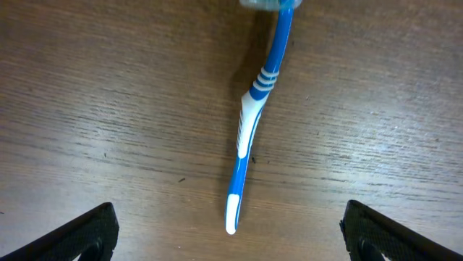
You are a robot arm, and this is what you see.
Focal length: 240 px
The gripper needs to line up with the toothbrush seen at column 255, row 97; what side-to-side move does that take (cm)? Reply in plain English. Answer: In the left-right direction, the toothbrush seen at column 255, row 97 is displaced from the claw by 1.1 centimetres to the right.
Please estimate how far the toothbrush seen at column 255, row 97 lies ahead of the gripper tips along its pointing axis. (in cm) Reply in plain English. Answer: Along the tool axis, the toothbrush seen at column 255, row 97 sits beyond the tool tip by 3.3 centimetres.
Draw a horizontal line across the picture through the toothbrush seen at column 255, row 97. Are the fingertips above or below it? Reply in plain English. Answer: The fingertips appear below the toothbrush seen at column 255, row 97 in the picture.
